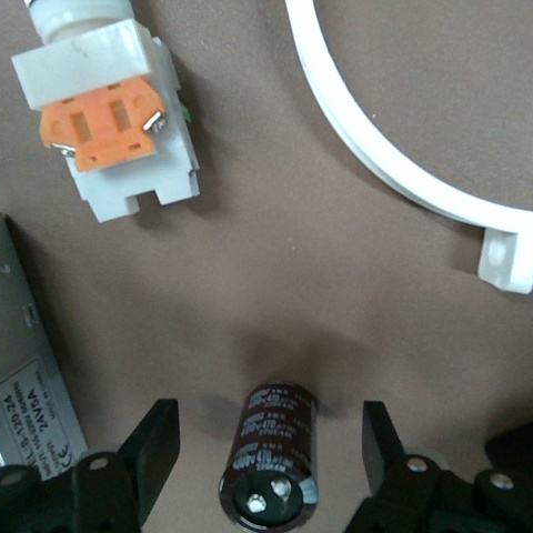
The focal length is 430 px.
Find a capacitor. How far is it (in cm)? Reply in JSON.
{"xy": [271, 454], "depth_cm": 12.3}
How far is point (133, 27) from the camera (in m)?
0.11
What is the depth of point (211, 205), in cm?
14.9
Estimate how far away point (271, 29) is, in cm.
13.5
